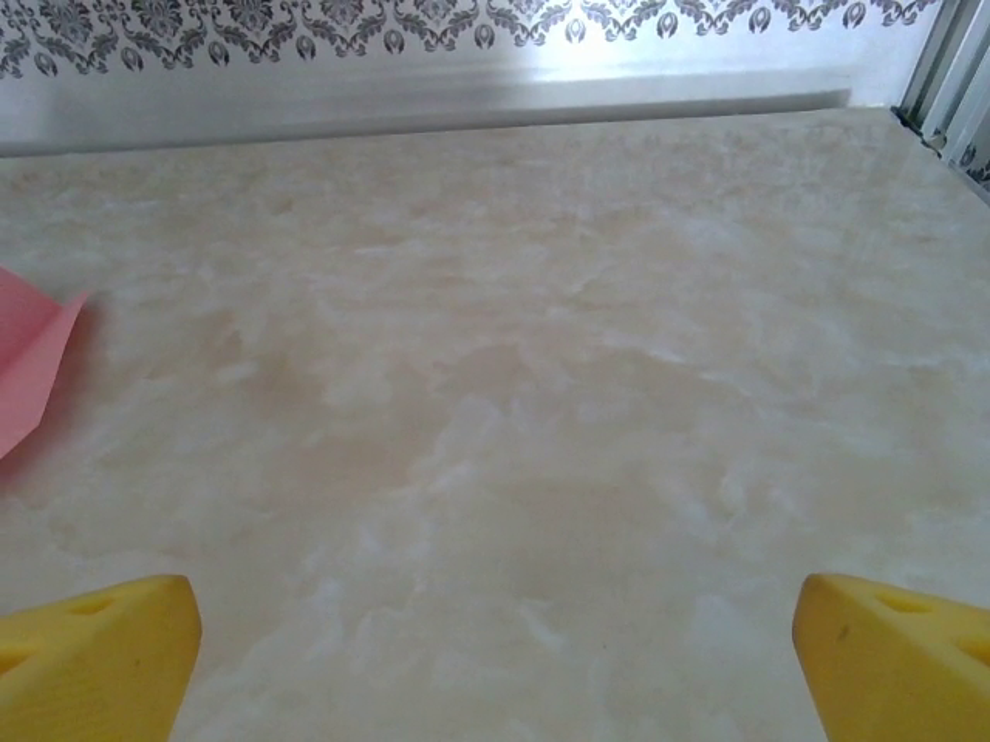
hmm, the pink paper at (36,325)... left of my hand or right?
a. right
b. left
b
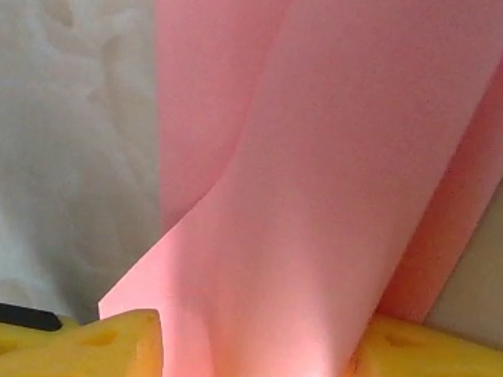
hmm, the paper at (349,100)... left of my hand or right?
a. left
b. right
b
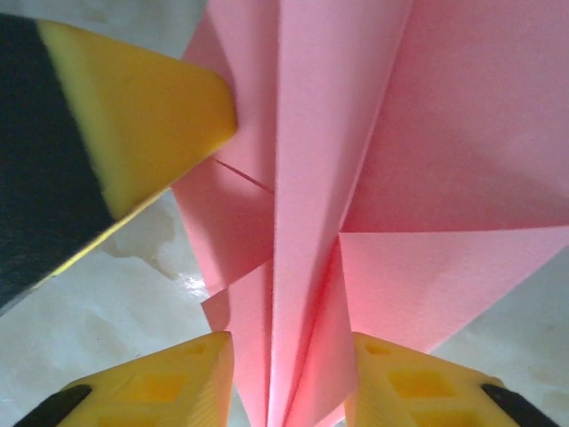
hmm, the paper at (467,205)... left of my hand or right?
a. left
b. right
b
